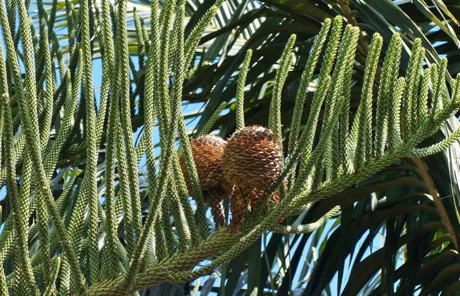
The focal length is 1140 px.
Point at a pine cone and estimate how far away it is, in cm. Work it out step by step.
Position in the image: (209, 173)
Edge pixels: (201, 136), (219, 224)
Apparent span = √((219 − 201)² + (224 − 136)²) = 90 px
Real span ≈ 14.0 cm
Depth = focal length × real span / apparent span = 1140 × 14.0 / 90 = 177.3 cm
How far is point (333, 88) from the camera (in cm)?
167.7
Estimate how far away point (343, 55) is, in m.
1.688
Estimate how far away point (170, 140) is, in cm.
159.9
